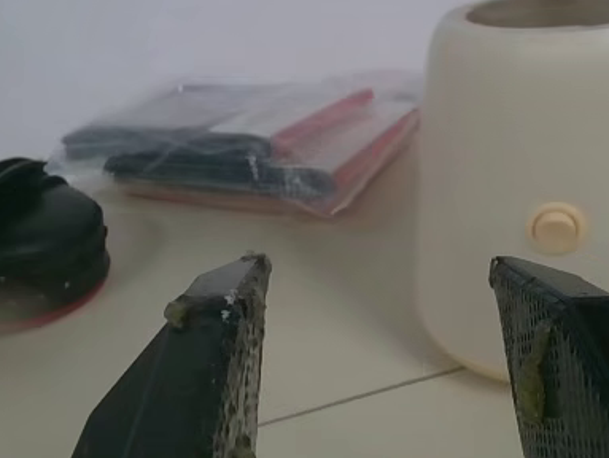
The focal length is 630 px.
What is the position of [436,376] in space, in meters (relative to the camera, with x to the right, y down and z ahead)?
(0.060, 0.067, 0.284)

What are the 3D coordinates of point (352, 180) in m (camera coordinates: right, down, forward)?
(0.033, -0.033, 0.427)

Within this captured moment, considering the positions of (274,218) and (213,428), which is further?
(274,218)

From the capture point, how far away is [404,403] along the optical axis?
0.270 metres

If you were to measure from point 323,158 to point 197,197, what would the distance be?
0.119 meters

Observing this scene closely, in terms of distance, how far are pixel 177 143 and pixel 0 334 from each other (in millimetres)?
182

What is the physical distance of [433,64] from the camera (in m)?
0.266

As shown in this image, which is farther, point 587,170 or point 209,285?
point 587,170

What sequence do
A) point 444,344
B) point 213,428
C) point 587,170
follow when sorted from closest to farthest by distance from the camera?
point 213,428 → point 587,170 → point 444,344

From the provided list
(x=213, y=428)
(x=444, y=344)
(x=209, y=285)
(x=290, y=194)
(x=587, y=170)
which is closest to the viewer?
(x=213, y=428)

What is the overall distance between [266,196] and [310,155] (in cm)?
4.7

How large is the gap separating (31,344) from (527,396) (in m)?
0.327

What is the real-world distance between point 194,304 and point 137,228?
41.5cm

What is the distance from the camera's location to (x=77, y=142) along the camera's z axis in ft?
1.723

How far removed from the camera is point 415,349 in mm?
303

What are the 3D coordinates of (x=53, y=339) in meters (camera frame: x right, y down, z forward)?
(-0.142, 0.063, 0.356)

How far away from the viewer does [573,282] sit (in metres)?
0.088

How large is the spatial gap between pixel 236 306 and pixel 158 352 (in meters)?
0.012

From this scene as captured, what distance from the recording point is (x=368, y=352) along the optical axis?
0.305 m

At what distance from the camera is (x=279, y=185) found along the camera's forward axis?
1.441ft

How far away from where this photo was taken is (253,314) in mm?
88

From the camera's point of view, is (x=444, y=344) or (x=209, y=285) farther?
(x=444, y=344)

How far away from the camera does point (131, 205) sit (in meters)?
0.521
